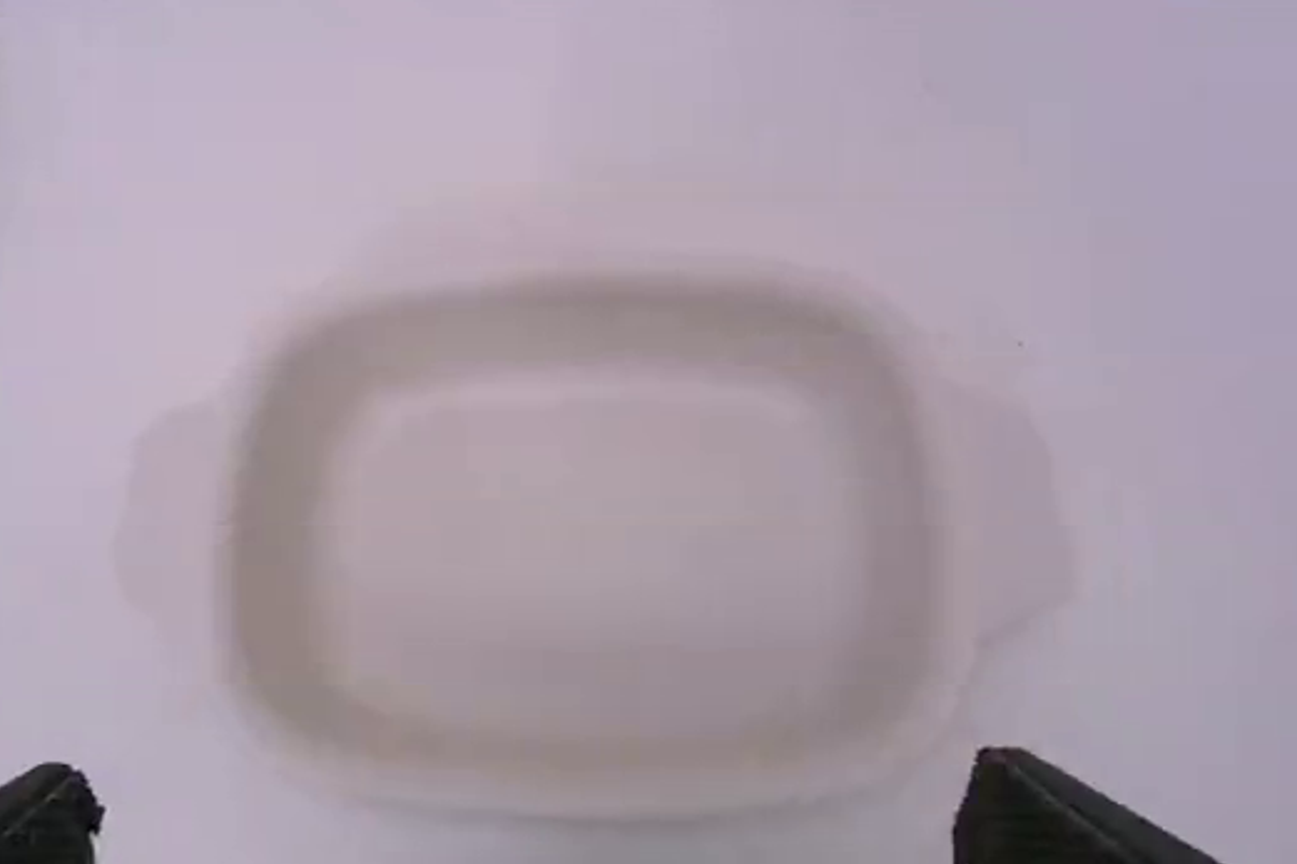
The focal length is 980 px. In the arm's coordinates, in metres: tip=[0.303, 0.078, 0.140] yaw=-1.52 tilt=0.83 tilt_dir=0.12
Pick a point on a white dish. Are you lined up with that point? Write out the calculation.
White dish: pixel (598, 546)
Where the gripper would land if it went straight down: (584, 832)
Error right in the image ≈ 0.006 m
Error up in the image ≈ 0.077 m
Image right, in the arm's axes = (cos(yaw), sin(yaw)) = (cos(-1.52), sin(-1.52)) = (0.051, -0.999)
Image up, in the arm's axes = (-sin(yaw), cos(yaw)) = (0.999, 0.051)
Move = error right × image right + error up × image up = 0.006 × (0.051, -0.999) + 0.077 × (0.999, 0.051) = (0.077, -0.002) m
New position = tip + move = (0.303, 0.078) + (0.077, -0.002) = (0.380, 0.076) m
Length of the move = √(0.077² + (-0.002)²) = 0.077 m
Lined up (within 0.02 m)? 0.077 ≥ 0.02, so no
